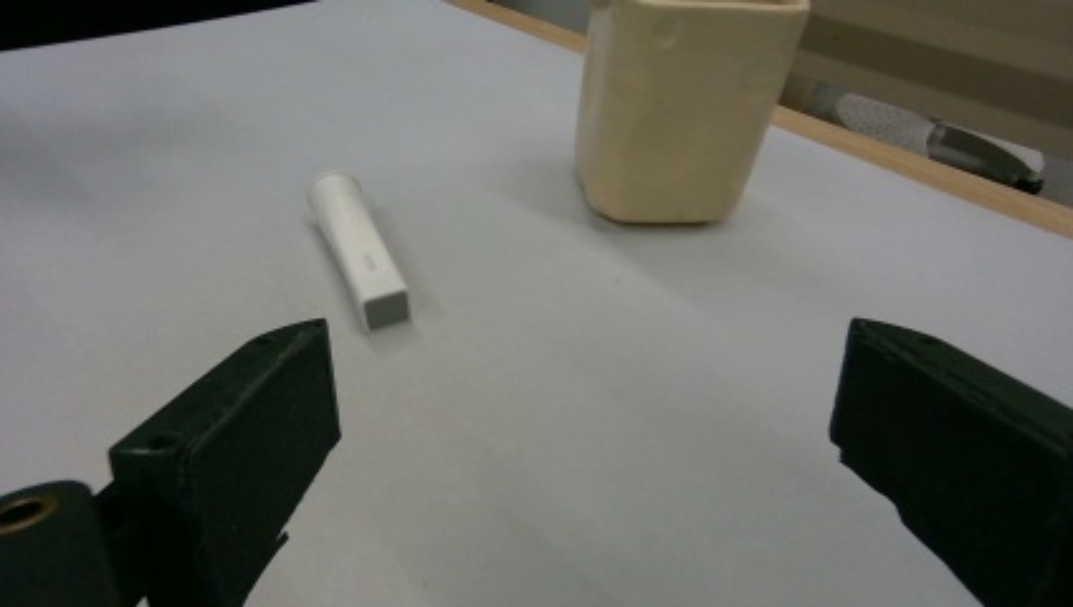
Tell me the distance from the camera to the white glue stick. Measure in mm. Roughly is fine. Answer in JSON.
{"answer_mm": 221}
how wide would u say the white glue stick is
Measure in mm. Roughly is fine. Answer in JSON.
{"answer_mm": 19}
